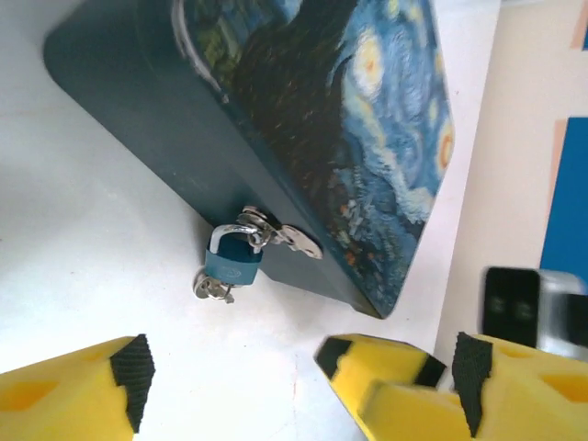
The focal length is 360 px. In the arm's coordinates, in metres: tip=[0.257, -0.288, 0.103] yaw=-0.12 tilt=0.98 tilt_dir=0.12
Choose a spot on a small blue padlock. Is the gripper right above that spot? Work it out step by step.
Small blue padlock: at (234, 263)
Where the gripper would land: (116, 278)
Offset right in the picture: about 0.037 m
Offset up in the picture: about 0.000 m
Picture right, in the arm's axes = (cos(yaw), sin(yaw)) = (cos(-0.12), sin(-0.12)) = (0.993, -0.120)
Picture up, in the arm's axes = (-sin(yaw), cos(yaw)) = (0.120, 0.993)
Move = offset right * picture right + offset up * picture up = 0.037 * (0.993, -0.120) + 0.000 * (0.120, 0.993) = (0.037, -0.004) m
Goal = tip + move = (0.257, -0.288) + (0.037, -0.004) = (0.294, -0.292) m
Distance to move = sqrt(0.037^2 + (-0.004)^2) = 0.037 m
Lined up (within 0.02 m)? 0.037 >= 0.02, so no
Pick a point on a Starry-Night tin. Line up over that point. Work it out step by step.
Starry-Night tin: at (312, 120)
Where the gripper would land: (116, 278)
Offset right in the picture: about 0.025 m
Offset up in the picture: about 0.058 m
Picture right, in the arm's axes = (cos(yaw), sin(yaw)) = (cos(-0.12), sin(-0.12)) = (0.993, -0.120)
Picture up, in the arm's axes = (-sin(yaw), cos(yaw)) = (0.120, 0.993)
Move = offset right * picture right + offset up * picture up = 0.025 * (0.993, -0.120) + 0.058 * (0.120, 0.993) = (0.032, 0.055) m
Goal = tip + move = (0.257, -0.288) + (0.032, 0.055) = (0.289, -0.233) m
Distance to move = sqrt(0.032^2 + 0.055^2) = 0.064 m
Lined up before the move (within 0.02 m)? 0.064 >= 0.02, so no
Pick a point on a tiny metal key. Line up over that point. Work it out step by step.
Tiny metal key: at (213, 289)
Where the gripper would land: (116, 278)
Offset right in the picture: about 0.044 m
Offset up in the picture: about -0.020 m
Picture right, in the arm's axes = (cos(yaw), sin(yaw)) = (cos(-0.12), sin(-0.12)) = (0.993, -0.120)
Picture up, in the arm's axes = (-sin(yaw), cos(yaw)) = (0.120, 0.993)
Move = offset right * picture right + offset up * picture up = 0.044 * (0.993, -0.120) + (-0.020) * (0.120, 0.993) = (0.041, -0.025) m
Goal = tip + move = (0.257, -0.288) + (0.041, -0.025) = (0.298, -0.313) m
Distance to move = sqrt(0.041^2 + (-0.025)^2) = 0.048 m
Lined up before the move (within 0.02 m)? 0.048 >= 0.02, so no
